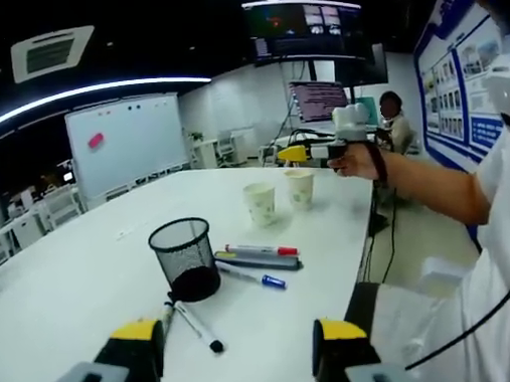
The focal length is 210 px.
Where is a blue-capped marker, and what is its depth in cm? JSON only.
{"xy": [267, 280], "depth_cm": 29.2}
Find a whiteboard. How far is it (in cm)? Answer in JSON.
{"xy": [142, 145], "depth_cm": 133.3}
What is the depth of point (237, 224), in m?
0.50
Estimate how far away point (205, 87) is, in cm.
535.5
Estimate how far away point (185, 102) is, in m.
5.89
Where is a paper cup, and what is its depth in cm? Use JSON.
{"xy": [261, 193], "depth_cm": 42.4}
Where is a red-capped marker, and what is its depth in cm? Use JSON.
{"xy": [233, 248], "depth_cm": 37.8}
